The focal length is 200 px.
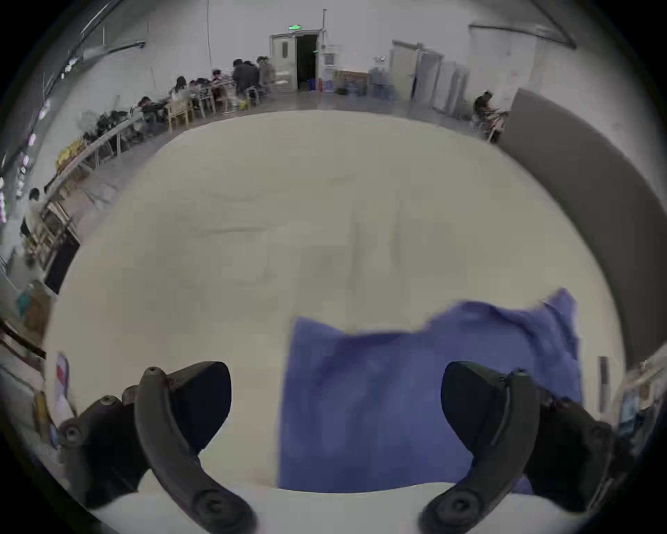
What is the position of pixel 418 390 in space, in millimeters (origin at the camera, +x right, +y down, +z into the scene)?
(88, 127, 168)

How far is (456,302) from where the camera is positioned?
8.92 inches

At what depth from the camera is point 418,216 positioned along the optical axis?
0.321m

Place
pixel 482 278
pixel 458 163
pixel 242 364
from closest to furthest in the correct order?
pixel 242 364, pixel 482 278, pixel 458 163

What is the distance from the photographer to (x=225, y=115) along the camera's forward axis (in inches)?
110.99

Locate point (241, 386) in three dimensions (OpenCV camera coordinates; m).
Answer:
(-0.094, 0.122, 0.164)

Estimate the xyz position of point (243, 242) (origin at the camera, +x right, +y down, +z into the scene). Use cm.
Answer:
(-13.3, -3.8, 27.1)

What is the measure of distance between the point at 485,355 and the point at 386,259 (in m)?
0.185

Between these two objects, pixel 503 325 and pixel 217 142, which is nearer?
pixel 503 325

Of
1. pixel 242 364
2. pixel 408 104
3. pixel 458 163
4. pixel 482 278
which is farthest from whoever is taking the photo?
pixel 408 104

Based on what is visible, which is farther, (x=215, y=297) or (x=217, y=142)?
(x=217, y=142)

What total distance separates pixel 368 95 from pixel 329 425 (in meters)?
6.422

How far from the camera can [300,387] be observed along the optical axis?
0.548 ft

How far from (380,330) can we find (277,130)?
710 mm

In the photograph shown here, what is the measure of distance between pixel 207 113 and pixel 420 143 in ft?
17.153

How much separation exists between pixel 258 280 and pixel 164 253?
0.649ft

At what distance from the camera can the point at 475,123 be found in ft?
11.372

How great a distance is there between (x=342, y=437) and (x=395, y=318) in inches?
5.49

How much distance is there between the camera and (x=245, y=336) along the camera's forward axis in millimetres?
196

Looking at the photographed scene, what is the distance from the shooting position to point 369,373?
178 mm

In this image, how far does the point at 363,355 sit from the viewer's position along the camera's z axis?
0.187 meters

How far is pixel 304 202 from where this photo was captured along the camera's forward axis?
0.327m

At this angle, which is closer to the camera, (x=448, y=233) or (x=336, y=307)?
(x=336, y=307)
